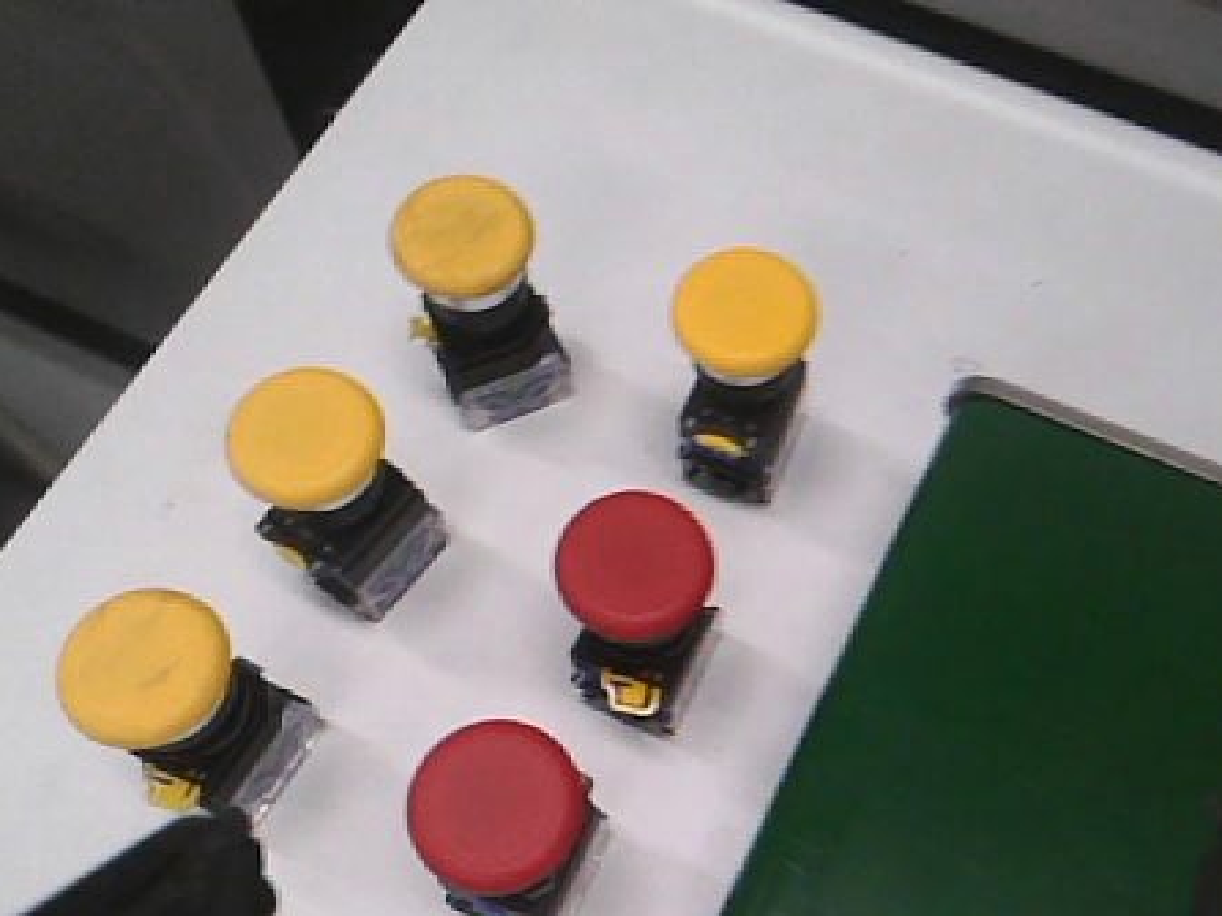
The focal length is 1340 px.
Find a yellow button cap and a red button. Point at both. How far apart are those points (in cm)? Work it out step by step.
Yellow button cap: at (744, 302), depth ≈ 34.1 cm
Red button: at (635, 567), depth ≈ 31.2 cm
Difference in the image plane ≈ 7.3 cm
Depth difference = 34.1 − 31.2 = 2.9 cm
Straight-line distance = √(difference in the image plane² + depth difference²) = √(7.3² + 2.9²) = 7.9 cm
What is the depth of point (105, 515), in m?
0.398
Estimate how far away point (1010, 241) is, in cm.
43.9
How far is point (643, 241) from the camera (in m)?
0.439
